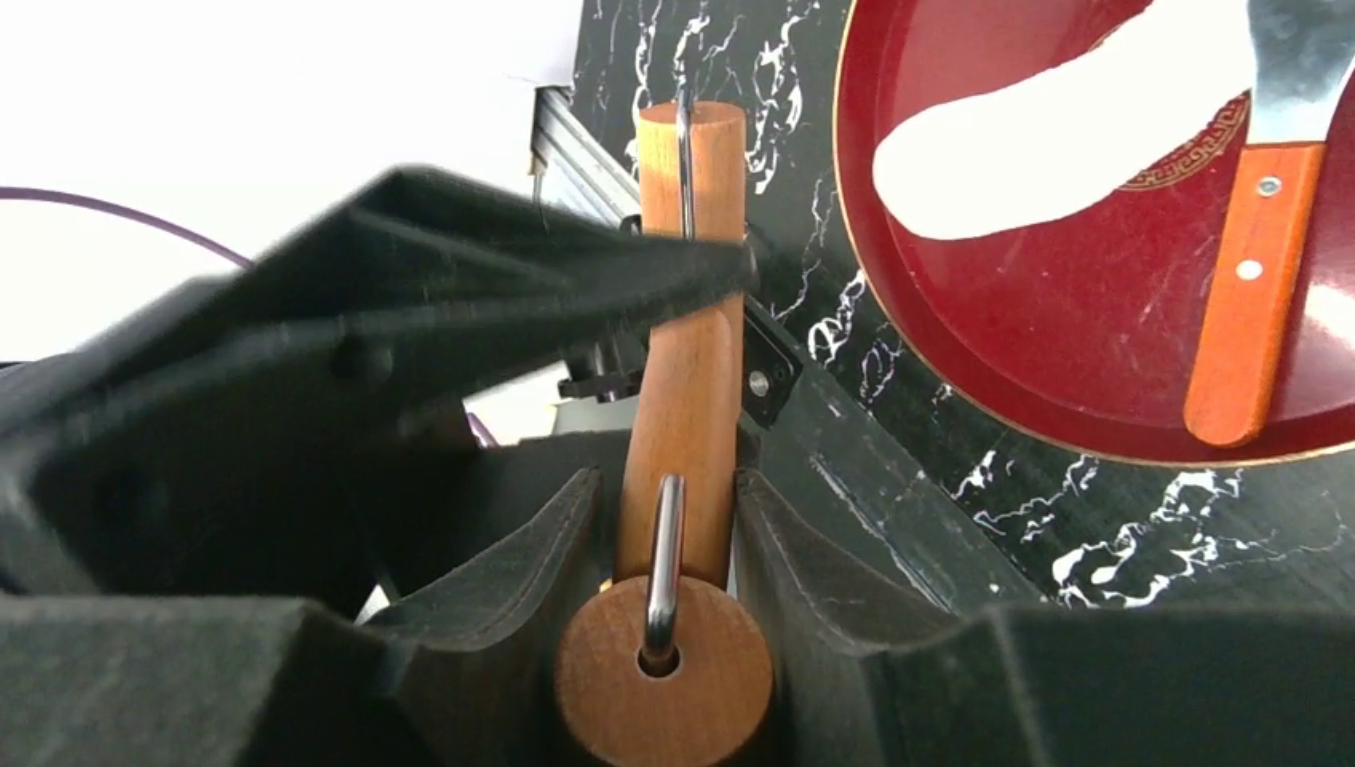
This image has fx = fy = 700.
How long is it, the wooden handle located at column 1229, row 390? Use centimeters.
11.3 centimetres
Which is the more distant of the wooden handle located at column 1229, row 390 and the dough located at column 1013, row 155?
The dough
